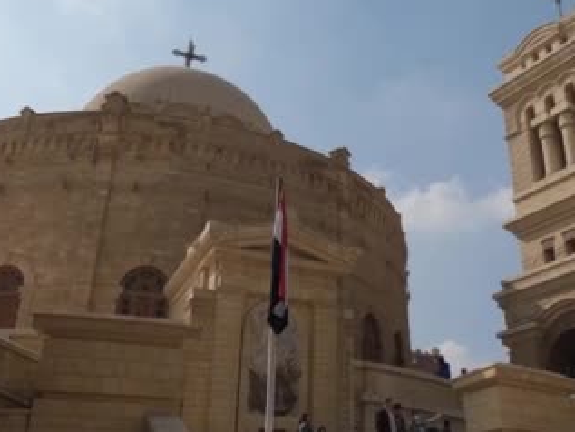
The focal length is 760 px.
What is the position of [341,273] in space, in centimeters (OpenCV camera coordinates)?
(139, 144, 1930)

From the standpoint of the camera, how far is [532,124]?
31009mm

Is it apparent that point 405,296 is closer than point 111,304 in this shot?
No

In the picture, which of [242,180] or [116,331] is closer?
[116,331]

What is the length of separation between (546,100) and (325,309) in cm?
1708

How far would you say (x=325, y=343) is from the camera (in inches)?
728

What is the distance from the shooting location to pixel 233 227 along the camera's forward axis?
1879cm

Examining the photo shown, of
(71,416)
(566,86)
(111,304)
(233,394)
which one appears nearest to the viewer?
(71,416)

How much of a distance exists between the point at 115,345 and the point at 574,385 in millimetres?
9929

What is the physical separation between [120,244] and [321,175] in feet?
27.6

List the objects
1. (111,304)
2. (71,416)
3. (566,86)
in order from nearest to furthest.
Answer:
(71,416)
(111,304)
(566,86)

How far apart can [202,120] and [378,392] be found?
484 inches

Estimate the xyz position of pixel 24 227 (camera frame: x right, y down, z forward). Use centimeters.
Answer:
(-848, 37, 2514)

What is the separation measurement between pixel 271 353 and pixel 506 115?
1014 inches

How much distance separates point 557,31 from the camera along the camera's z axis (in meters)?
31.2

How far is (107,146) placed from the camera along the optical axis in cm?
2636

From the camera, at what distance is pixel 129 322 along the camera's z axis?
36.3ft

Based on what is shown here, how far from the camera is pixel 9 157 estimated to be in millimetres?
26868

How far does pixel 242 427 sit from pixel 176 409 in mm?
6067

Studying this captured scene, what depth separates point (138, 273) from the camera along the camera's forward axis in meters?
24.3

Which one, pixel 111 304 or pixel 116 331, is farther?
pixel 111 304

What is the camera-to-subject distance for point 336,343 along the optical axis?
737 inches

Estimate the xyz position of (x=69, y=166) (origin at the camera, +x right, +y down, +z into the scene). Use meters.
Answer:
(-7.35, -1.70, 26.19)
